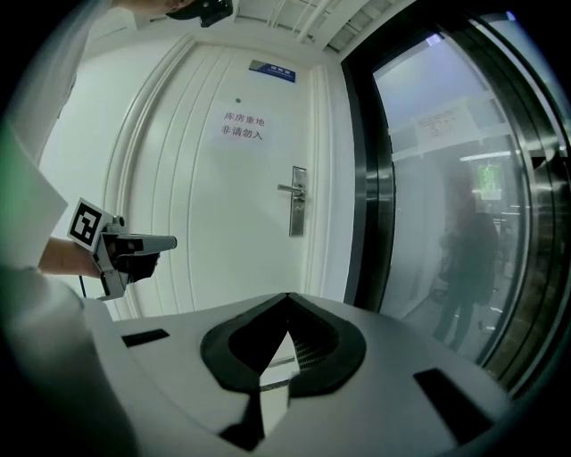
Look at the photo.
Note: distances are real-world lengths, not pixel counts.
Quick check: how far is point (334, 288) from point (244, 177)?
73.3 centimetres

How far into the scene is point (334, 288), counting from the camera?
70.3 centimetres

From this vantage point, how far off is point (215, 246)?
50.2 centimetres

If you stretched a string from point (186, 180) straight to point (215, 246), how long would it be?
29.2 centimetres

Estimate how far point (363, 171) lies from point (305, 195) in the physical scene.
39.7 centimetres

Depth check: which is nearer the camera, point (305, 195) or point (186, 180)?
point (186, 180)

